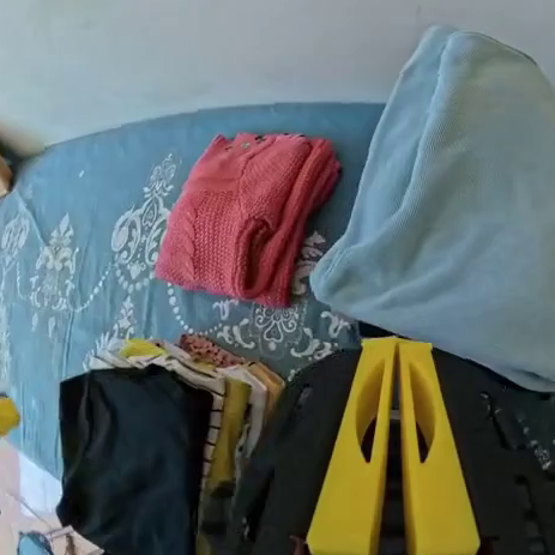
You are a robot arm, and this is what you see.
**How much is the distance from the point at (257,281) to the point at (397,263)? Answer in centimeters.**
It's about 32 cm.

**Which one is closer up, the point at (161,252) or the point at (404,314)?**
That would be the point at (404,314).

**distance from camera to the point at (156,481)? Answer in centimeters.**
Around 45 cm.

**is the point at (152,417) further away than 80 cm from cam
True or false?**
False

